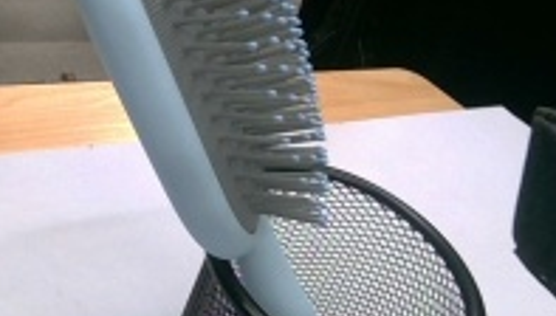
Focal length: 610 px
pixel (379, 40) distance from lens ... 5.0 feet
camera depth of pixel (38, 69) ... 4.8 feet
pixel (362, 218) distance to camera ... 0.8 feet
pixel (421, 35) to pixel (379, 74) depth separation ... 3.1 feet
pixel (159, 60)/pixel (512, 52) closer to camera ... pixel (159, 60)
